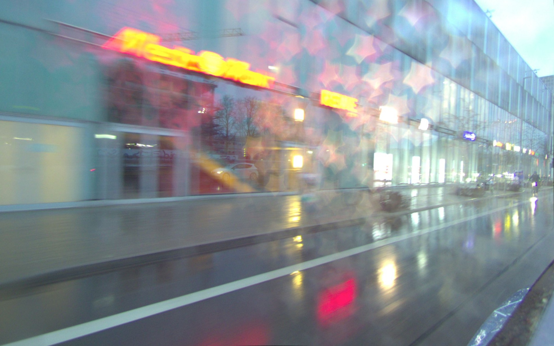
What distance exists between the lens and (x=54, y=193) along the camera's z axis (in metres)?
7.89

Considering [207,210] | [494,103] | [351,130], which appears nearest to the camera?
[207,210]

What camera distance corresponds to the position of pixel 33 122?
751 cm

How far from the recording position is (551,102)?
55.3 meters

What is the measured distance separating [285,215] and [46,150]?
22.2ft

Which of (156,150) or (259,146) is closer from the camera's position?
(156,150)

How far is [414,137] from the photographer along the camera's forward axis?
829 inches

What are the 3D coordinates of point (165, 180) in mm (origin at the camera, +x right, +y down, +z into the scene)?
(-3666, 365, 9753)

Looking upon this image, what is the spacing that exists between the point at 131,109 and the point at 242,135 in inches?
164

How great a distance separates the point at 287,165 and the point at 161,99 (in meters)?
6.09

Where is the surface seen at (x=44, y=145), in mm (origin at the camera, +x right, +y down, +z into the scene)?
(-6179, -634, 7717)

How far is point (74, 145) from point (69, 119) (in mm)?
711

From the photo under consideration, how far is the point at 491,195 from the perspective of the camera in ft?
57.8

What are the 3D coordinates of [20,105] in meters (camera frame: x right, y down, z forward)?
(-6.49, -1.59, 7.35)

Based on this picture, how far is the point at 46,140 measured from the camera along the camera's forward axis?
25.4 feet

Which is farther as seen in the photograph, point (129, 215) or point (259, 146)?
point (259, 146)

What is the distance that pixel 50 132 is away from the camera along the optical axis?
7765mm

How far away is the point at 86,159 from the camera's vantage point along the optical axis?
8.31 m

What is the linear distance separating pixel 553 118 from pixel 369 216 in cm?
7314

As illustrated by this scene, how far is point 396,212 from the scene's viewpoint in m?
10.3

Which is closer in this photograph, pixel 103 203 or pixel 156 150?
pixel 103 203

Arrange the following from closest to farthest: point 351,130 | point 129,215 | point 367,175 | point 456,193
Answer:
1. point 129,215
2. point 351,130
3. point 456,193
4. point 367,175

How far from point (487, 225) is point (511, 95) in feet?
130
